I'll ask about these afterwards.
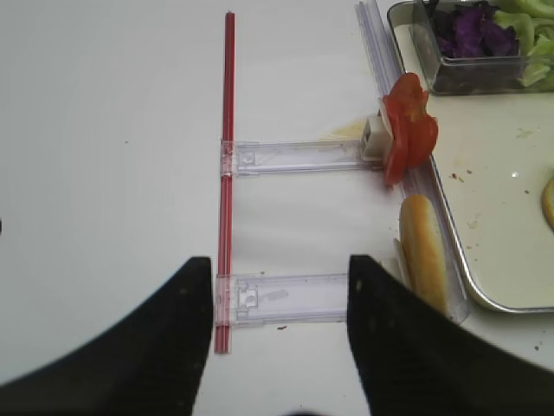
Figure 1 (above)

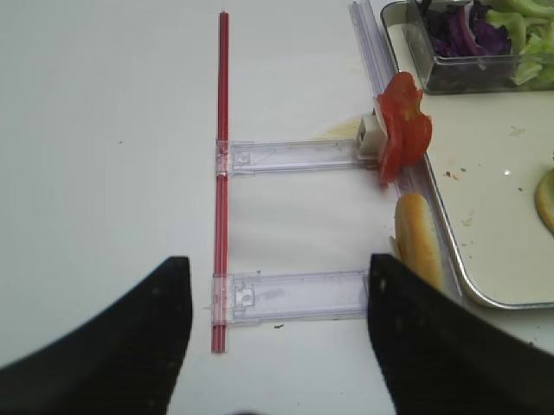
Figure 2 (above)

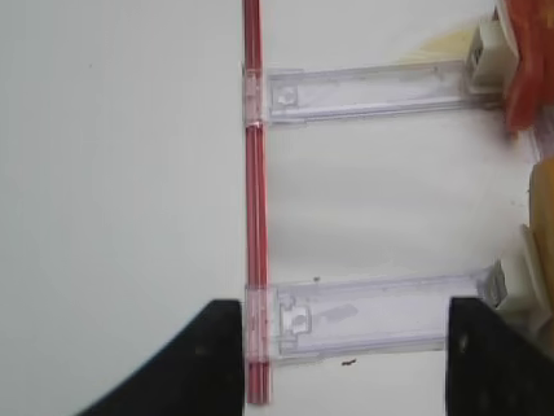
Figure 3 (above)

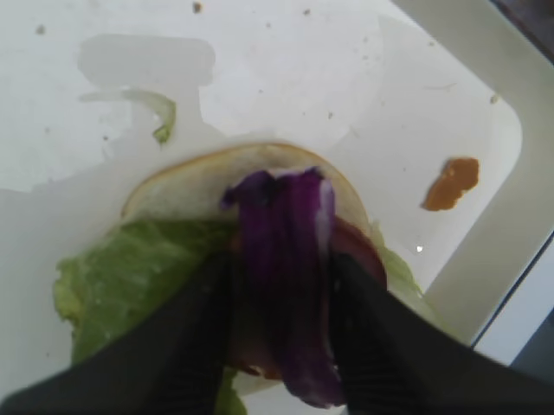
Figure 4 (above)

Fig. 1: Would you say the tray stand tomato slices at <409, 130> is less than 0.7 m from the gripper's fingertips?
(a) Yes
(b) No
(a)

